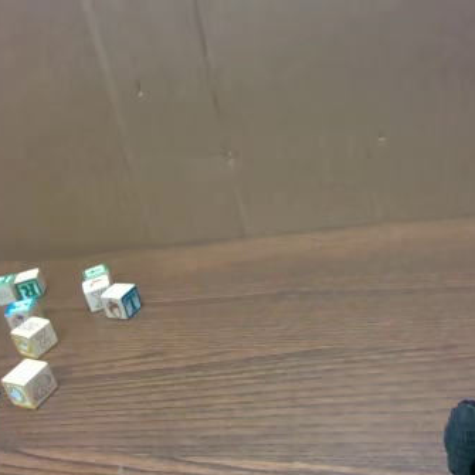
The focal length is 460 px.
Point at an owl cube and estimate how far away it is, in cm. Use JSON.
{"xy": [30, 383], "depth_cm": 40.1}
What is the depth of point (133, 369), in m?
0.429
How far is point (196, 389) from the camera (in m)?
0.386
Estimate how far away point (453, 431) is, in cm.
9.4
